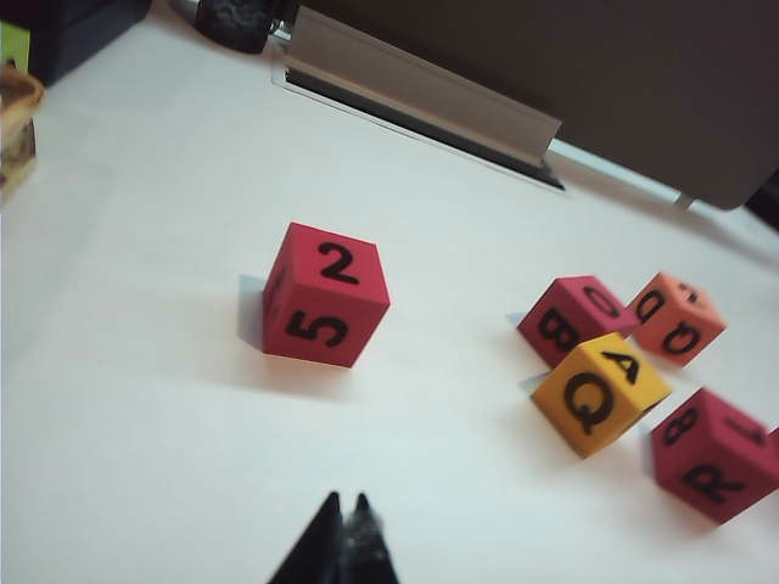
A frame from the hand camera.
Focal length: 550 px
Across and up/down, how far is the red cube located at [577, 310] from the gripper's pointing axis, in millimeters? 128 right, then 115 down
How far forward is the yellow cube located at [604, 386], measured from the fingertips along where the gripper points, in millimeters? 193
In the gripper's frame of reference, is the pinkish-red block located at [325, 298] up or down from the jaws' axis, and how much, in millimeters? 52 down
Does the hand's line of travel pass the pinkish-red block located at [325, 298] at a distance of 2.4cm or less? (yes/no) no
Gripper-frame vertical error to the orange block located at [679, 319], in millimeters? 164 down
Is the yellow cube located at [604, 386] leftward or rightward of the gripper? right
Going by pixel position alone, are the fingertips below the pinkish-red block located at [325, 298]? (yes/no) yes
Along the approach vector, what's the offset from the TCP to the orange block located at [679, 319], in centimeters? 33.3
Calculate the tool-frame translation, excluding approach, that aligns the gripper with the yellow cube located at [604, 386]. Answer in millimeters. 127 right, then 125 down
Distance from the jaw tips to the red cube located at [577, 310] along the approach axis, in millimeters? 262
